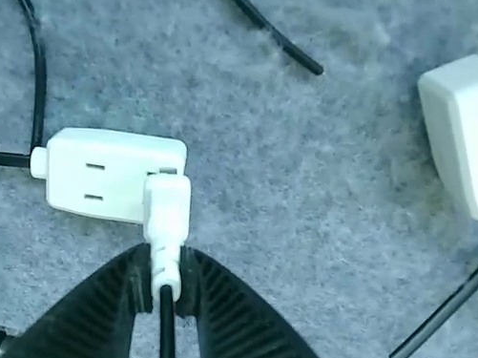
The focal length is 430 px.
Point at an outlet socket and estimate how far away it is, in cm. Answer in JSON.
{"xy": [94, 172], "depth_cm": 15.2}
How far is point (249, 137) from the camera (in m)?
0.162
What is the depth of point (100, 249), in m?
0.185
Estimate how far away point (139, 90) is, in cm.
15.9
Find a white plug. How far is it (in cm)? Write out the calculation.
Position in the image: (167, 211)
Edges: (145, 238), (186, 238)
Size in pixels = 186 - 145 = 41 px
True size: about 1.3 cm
Depth = focal length * true size / size in pixels = 430 * 1.3 / 41 = 13.6 cm
